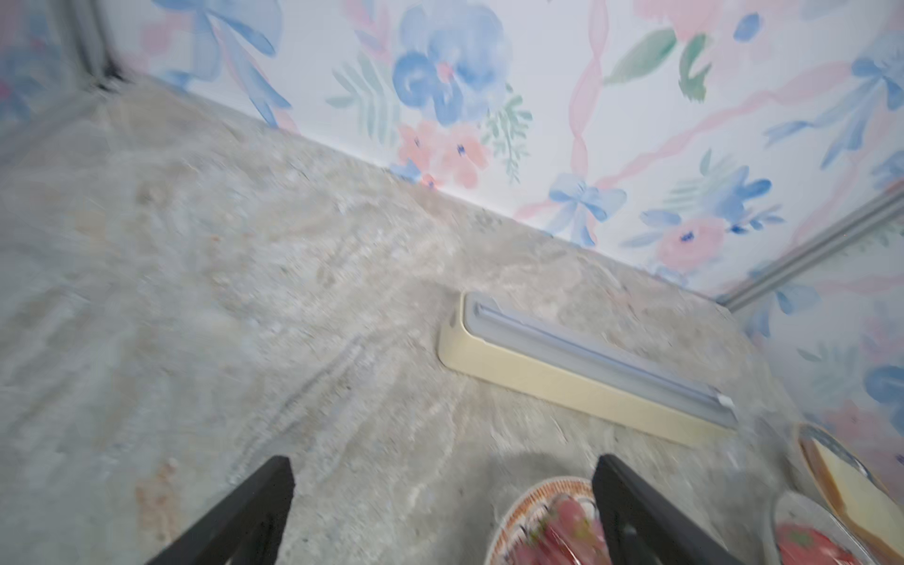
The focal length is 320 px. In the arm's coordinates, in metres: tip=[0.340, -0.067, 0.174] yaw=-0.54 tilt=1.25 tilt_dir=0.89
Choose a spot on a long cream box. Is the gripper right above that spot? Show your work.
Long cream box: at (519, 351)
Where the gripper would land: (346, 539)
Gap right in the picture ≈ 0.116 m
Gap up in the picture ≈ 0.127 m
Picture right, in the arm's axes = (cos(yaw), sin(yaw)) = (cos(-0.54), sin(-0.54)) = (0.858, -0.514)
Picture up, in the arm's axes = (-sin(yaw), cos(yaw)) = (0.514, 0.858)
Move = gap right × picture right + gap up × picture up = 0.116 × (0.858, -0.514) + 0.127 × (0.514, 0.858) = (0.165, 0.049) m
Target = tip + move = (0.340, -0.067) + (0.165, 0.049) = (0.505, -0.018) m
Length of the move = √(0.165² + 0.049²) = 0.172 m
Lined up (within 0.02 m)? 0.172 ≥ 0.02, so no
